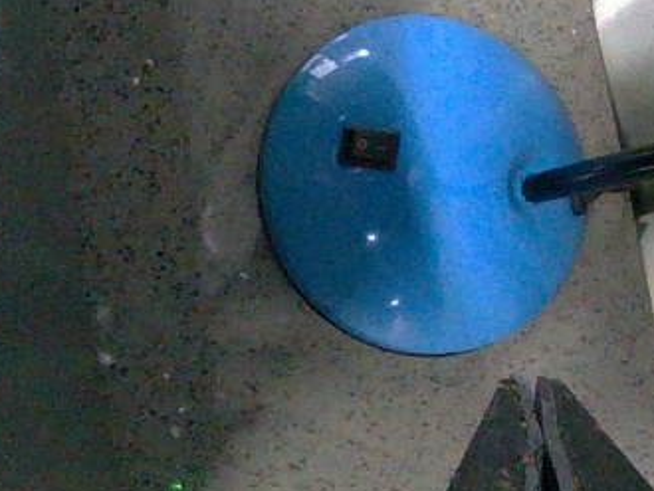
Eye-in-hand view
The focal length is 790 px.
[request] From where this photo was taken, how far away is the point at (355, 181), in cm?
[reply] 29.7
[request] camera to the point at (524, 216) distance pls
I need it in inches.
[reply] 12.2
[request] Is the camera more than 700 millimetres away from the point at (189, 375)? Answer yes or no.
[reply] No.
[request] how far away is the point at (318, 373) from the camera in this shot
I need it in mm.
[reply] 308
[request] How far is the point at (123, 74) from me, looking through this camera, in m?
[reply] 0.303
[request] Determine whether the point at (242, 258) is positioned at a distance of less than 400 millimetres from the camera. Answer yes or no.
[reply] Yes.
